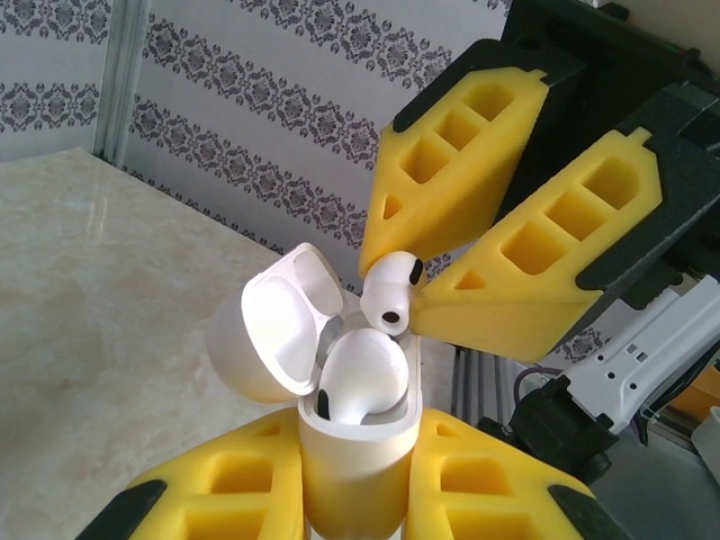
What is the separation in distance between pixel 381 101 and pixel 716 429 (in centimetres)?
76.2

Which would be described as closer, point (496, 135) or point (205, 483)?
point (205, 483)

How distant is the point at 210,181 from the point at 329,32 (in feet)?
1.057

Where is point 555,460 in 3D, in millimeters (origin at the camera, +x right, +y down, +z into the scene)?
(184, 170, 399)

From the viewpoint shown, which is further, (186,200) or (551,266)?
(186,200)

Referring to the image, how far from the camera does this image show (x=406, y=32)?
0.618 metres

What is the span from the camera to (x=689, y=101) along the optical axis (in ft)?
0.325

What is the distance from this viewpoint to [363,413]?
0.242 ft

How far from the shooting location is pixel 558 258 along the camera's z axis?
9.5cm

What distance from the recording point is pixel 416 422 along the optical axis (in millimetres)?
72

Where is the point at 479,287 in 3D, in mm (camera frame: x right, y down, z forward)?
(28, 3, 97)

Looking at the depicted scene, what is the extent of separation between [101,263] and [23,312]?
0.116m

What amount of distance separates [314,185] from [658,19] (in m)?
0.647

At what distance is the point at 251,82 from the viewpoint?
0.702 metres

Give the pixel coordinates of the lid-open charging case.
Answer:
(351, 478)

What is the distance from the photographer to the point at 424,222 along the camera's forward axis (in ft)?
0.369

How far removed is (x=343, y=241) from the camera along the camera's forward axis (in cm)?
76.5
